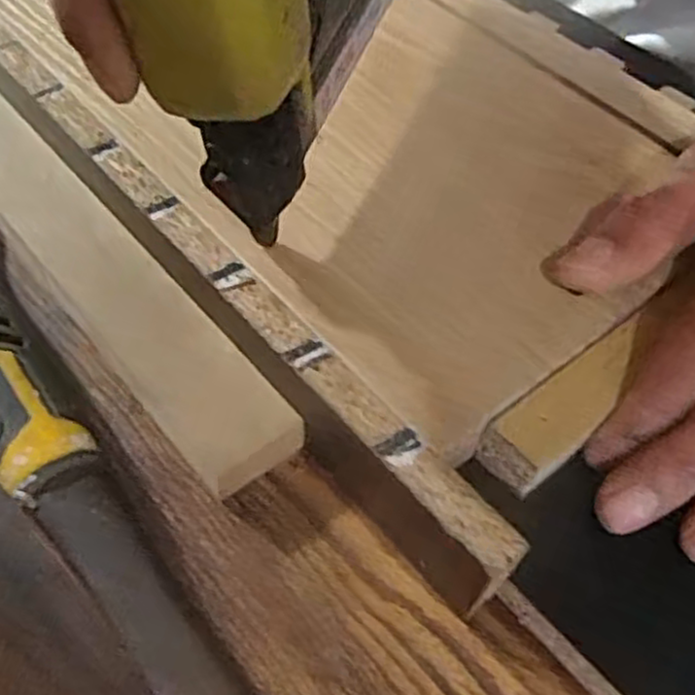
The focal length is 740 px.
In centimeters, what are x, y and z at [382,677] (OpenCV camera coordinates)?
(0.9, 8.6, 18.7)

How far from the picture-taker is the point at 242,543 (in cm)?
20.6

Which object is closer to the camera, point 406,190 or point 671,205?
point 671,205

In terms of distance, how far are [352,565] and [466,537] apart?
4.3 centimetres

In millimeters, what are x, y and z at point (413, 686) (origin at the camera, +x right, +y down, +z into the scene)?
(17, 87, 187)

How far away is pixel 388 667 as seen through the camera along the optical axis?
18.9 centimetres

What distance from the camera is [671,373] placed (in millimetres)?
203

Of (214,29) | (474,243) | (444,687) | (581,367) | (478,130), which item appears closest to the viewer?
(214,29)

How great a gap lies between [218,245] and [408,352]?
2.69 inches

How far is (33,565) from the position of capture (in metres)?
0.195

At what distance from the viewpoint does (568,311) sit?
226 millimetres

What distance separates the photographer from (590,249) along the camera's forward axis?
22.2 centimetres

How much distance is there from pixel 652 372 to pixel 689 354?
1.0 centimetres

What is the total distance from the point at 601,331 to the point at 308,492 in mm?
98

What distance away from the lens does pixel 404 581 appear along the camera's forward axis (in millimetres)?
205

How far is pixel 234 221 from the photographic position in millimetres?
235

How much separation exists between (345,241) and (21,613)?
0.463 feet

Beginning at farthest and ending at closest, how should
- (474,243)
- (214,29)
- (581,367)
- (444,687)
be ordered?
(474,243)
(581,367)
(444,687)
(214,29)

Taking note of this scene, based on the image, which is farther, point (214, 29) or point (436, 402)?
point (436, 402)

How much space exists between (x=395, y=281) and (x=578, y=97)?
0.403 feet

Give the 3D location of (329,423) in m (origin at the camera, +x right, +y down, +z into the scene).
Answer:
(-0.006, 0.024, 0.231)

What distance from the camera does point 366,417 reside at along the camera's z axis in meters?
0.194

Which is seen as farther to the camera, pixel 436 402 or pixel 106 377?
pixel 106 377
